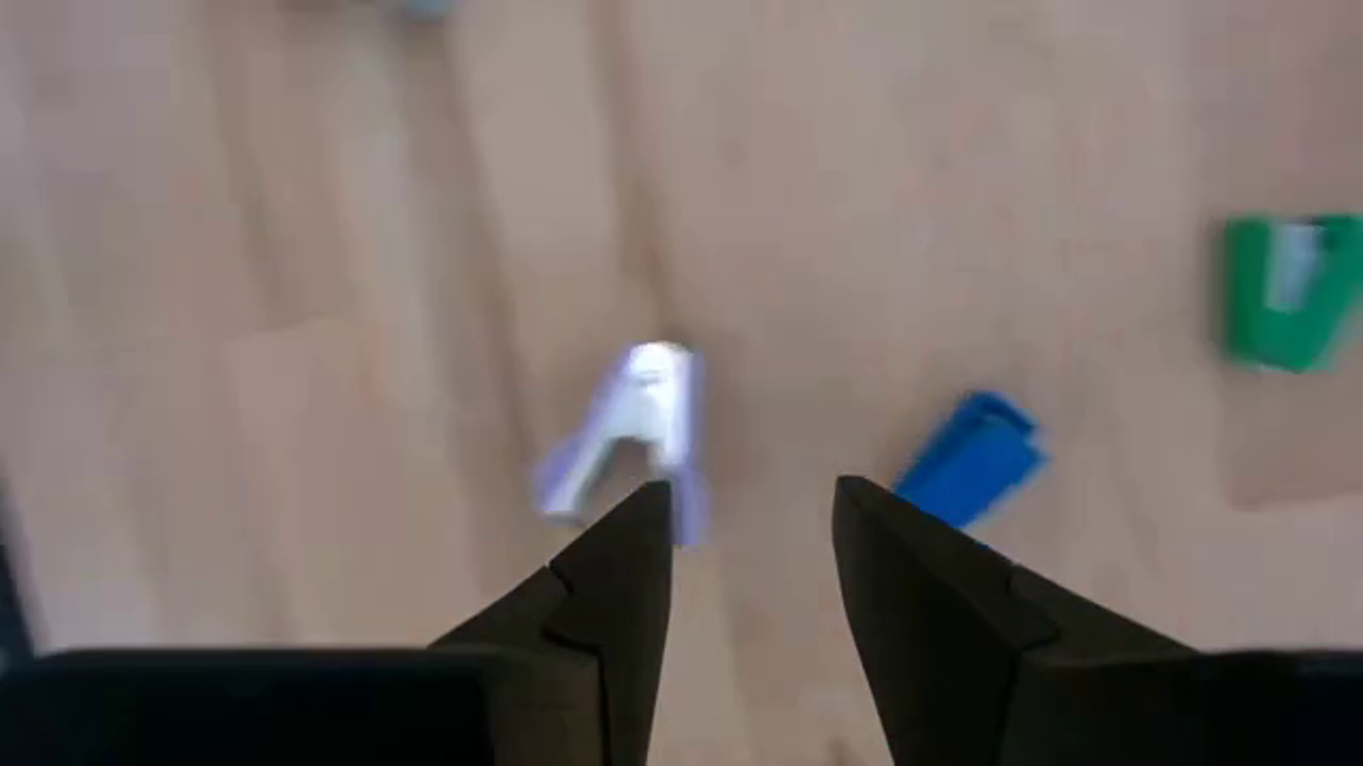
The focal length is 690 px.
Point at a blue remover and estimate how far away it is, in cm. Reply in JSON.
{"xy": [970, 456], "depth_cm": 16.7}
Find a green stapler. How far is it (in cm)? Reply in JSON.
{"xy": [1285, 288], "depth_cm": 16.6}
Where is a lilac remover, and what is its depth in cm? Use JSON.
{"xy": [631, 426], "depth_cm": 18.6}
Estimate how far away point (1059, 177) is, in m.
0.182
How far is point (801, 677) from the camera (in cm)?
20.1
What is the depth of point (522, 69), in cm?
19.4
